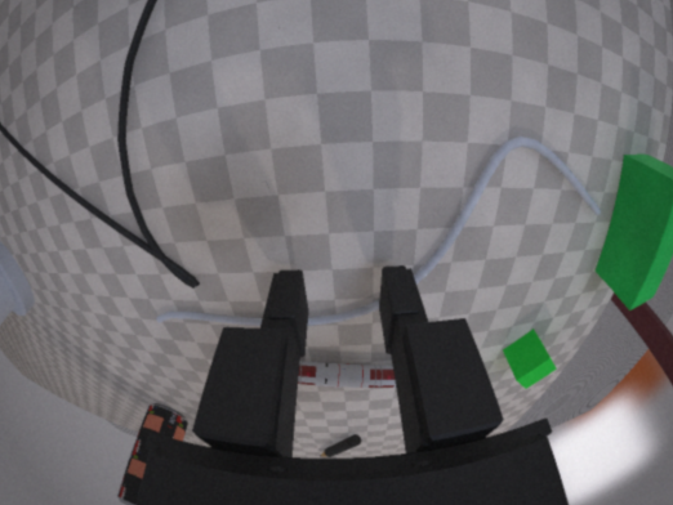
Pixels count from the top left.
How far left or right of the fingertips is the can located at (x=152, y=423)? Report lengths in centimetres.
20.7 to the left
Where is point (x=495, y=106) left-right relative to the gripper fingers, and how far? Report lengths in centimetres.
6.3 to the right
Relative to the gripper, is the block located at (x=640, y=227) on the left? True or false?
False.
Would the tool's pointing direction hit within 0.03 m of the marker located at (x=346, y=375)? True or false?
False.
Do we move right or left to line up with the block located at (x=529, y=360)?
right
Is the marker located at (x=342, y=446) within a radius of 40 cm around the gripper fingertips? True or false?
True.
